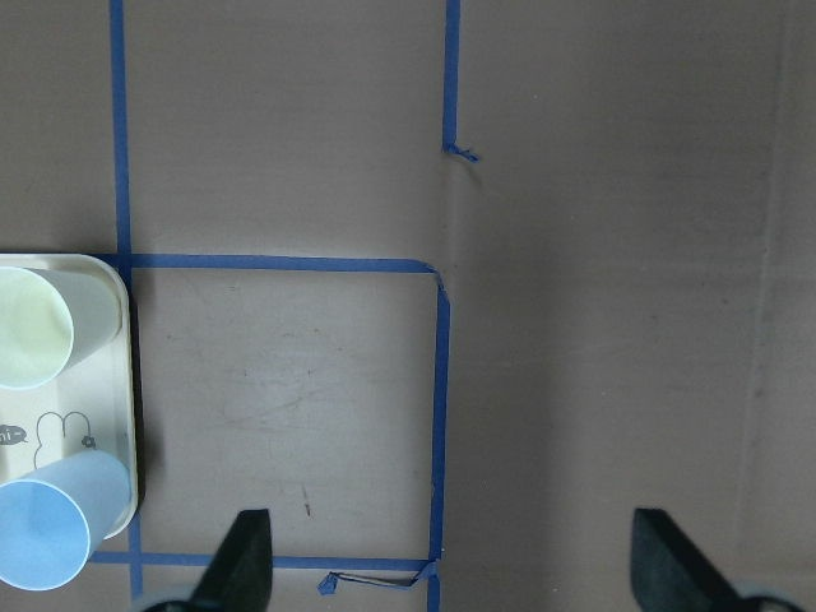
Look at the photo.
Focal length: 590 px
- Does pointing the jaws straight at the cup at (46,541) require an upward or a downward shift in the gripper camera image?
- Down.
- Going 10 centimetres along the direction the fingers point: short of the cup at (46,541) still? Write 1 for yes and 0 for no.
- 1
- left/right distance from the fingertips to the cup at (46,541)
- 27.7 centimetres left.
